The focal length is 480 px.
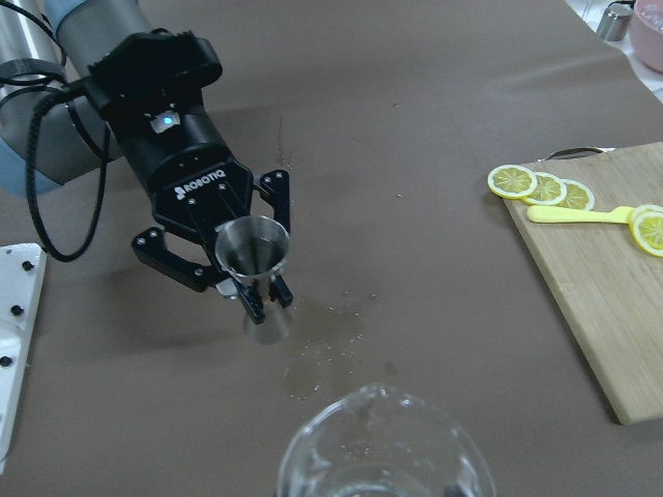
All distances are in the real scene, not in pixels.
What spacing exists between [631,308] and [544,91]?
391mm

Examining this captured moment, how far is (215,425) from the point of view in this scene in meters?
0.46

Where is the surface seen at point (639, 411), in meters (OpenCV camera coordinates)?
(0.277, 0.149, 0.430)

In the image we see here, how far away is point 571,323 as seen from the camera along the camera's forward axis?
49.5 centimetres

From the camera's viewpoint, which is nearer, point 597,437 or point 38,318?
point 597,437

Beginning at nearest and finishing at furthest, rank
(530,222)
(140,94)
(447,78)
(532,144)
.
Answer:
(140,94) < (530,222) < (532,144) < (447,78)

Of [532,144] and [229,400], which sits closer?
[229,400]

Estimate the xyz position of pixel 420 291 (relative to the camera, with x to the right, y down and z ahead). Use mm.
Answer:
(98, 50, 535)

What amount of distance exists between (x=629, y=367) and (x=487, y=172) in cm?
29.3

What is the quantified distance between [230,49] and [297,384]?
62.9 centimetres

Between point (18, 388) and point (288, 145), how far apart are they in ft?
1.44

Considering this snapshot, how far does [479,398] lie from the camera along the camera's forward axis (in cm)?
46.1

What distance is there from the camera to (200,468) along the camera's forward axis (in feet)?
1.42

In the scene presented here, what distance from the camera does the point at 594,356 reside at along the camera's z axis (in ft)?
1.53

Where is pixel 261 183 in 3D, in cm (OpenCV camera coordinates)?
(-5.6, -4.9, 37.4)

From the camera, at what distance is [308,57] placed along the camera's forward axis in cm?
82.2

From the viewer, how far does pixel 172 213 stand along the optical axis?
0.35m

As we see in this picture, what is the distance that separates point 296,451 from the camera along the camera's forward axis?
43.4 cm

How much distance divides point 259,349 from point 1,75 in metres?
0.36

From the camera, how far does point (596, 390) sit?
461mm

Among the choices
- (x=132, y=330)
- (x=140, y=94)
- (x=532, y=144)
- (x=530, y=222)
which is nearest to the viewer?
(x=140, y=94)

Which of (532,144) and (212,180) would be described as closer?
(212,180)

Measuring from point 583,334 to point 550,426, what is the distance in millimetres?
99
